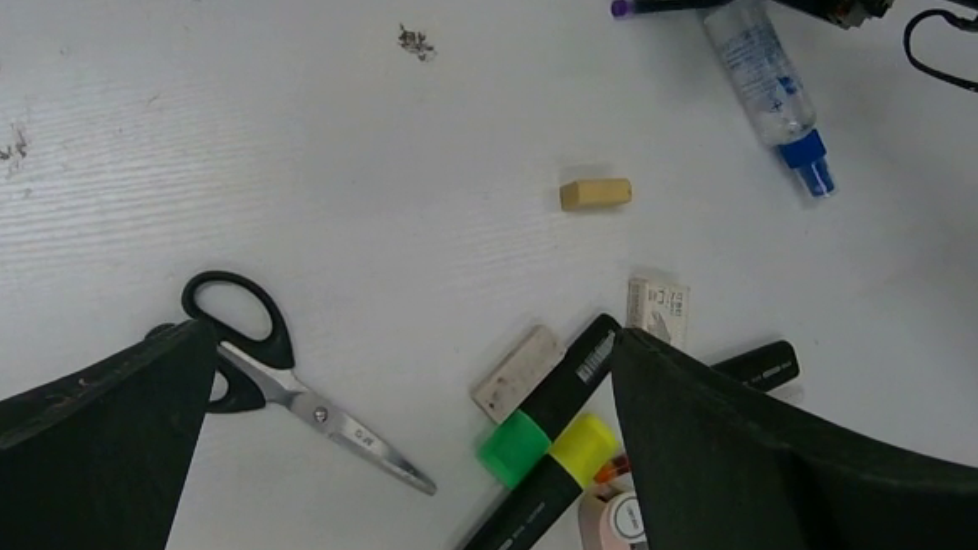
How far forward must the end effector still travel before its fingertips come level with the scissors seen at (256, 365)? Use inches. Something like 3.0 in.
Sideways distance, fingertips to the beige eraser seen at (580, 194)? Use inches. Looks like 3.2 in to the right.
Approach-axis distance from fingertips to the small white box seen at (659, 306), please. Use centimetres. Roughly 12.7 cm ahead of the tips.
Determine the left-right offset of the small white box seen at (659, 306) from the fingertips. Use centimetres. 12.8 cm to the right, roughly.
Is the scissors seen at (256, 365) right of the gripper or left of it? Confirmed: left.
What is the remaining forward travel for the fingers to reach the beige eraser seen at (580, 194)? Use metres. I'd say 0.164 m.
